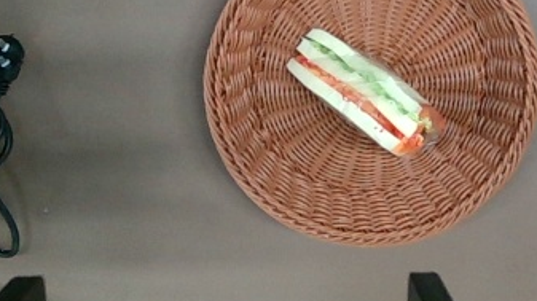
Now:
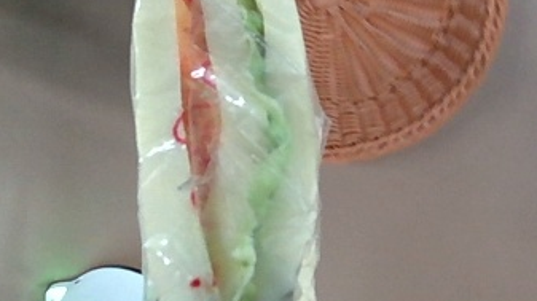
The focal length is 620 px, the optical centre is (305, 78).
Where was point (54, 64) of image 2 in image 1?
[144, 246]
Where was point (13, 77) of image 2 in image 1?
[108, 273]
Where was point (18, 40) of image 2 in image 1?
[102, 237]
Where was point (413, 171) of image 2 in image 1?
[505, 211]
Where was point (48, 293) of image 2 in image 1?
out of view
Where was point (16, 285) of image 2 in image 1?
out of view
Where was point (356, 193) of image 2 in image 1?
[462, 252]
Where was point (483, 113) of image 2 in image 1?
out of view
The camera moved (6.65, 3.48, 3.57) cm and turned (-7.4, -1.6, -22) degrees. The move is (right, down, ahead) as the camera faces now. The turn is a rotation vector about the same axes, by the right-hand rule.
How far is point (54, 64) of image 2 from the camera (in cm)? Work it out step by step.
Same point in image 1: (144, 246)
Lens distortion: small
Without the rotation = (144, 246) rotated by (7.4, 1.6, 22) degrees = (130, 97)
Parallax in x = 130 - 54 = 76 px
Pixels from centre = 130 - 305 = -175 px
Depth = (focal length * move right - pixels from centre * move ahead) / parallax = (620 * 6.65 - (-175) * 3.57) / 76 = (4123 - (-624.75)) / 76 = 4747.75 / 76 = 62.5 cm
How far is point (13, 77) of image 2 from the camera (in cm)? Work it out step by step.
Same point in image 1: (108, 273)
Lens distortion: small
Without the rotation = (108, 273) rotated by (7.4, 1.6, 22) degrees = (89, 108)
Parallax in x = 89 - 13 = 76 px
Pixels from centre = 89 - 305 = -216 px
Depth = (focal length * move right - pixels from centre * move ahead) / parallax = (620 * 6.65 - (-216) * 3.57) / 76 = (4123 - (-771.12)) / 76 = 4894.12 / 76 = 64.4 cm
